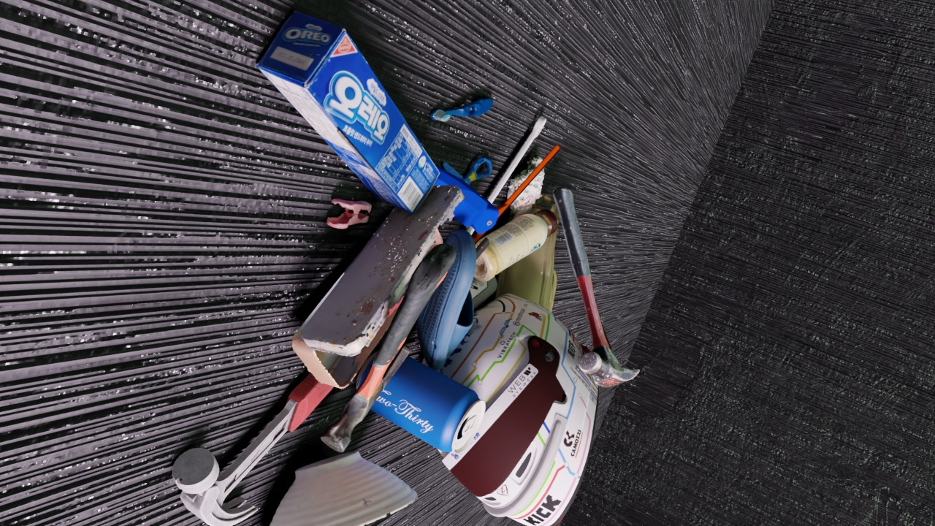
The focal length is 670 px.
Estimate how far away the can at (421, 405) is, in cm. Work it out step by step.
Edge pixels: (387, 382), (475, 434)
True span across the view ≈ 12.3 cm
Span in pixels = sqrt((475 - 387)^2 + (434 - 382)^2) = 102 px
Depth = focal length * true span / span in pixels = 670 * 12.3 / 102 = 80.8 cm
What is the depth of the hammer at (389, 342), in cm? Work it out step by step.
Edge pixels: (448, 245), (334, 450)
True span across the view ≈ 22.2 cm
Span in pixels = sqrt((448 - 334)^2 + (450 - 245)^2) = 235 px
Depth = focal length * true span / span in pixels = 670 * 22.2 / 235 = 63.3 cm
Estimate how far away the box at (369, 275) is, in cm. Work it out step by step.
Edge pixels: (450, 185), (319, 382)
True span across the view ≈ 23.9 cm
Span in pixels = sqrt((450 - 319)^2 + (382 - 185)^2) = 237 px
Depth = focal length * true span / span in pixels = 670 * 23.9 / 237 = 67.6 cm
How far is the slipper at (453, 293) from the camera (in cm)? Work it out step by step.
Edge pixels: (473, 240), (429, 366)
True span across the view ≈ 16.2 cm
Span in pixels = sqrt((473 - 429)^2 + (366 - 240)^2) = 133 px
Depth = focal length * true span / span in pixels = 670 * 16.2 / 133 = 81.6 cm
